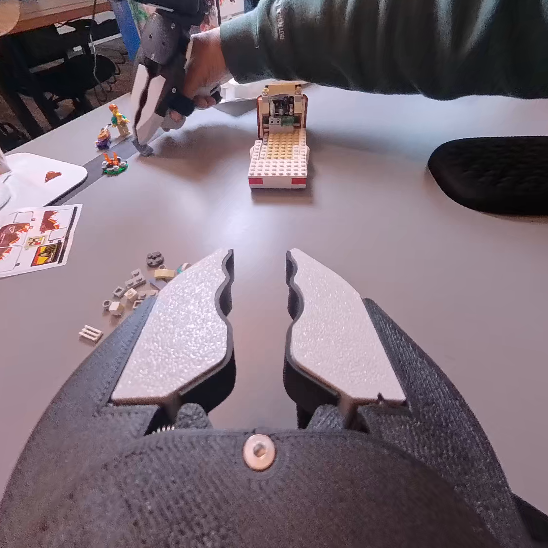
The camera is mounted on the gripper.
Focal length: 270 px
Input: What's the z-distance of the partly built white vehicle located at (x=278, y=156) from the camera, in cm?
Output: roughly 32.0 centimeters
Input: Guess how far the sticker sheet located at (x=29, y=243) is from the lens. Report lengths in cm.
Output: roughly 26.1 centimeters
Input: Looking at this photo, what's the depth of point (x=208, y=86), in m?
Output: roughly 0.356 meters
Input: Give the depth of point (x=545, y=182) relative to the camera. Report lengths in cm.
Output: roughly 27.3 centimeters
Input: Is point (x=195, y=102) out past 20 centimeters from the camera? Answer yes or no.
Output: yes
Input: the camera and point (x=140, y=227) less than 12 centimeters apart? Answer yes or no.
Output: no
